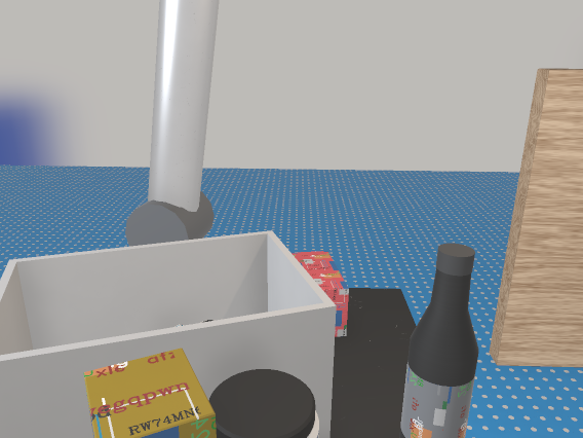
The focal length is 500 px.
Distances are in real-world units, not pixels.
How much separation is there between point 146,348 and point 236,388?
0.083 metres

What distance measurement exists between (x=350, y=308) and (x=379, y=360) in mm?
135

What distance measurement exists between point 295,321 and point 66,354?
189mm

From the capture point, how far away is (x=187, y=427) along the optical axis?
28.4 cm

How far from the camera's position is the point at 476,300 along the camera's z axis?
8.553 ft

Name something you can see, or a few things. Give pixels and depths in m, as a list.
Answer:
- bottle (440, 375): 0.434 m

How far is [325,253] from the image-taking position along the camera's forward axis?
2.622 feet

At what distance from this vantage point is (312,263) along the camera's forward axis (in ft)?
2.499

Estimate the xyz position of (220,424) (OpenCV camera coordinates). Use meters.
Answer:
(-0.050, 0.144, 0.347)

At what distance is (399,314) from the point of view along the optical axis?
775 millimetres

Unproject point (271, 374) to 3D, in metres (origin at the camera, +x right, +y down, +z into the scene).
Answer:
(-0.016, 0.125, 0.400)

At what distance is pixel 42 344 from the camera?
573mm

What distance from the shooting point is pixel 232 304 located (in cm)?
63.9

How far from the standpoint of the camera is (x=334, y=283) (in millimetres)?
701
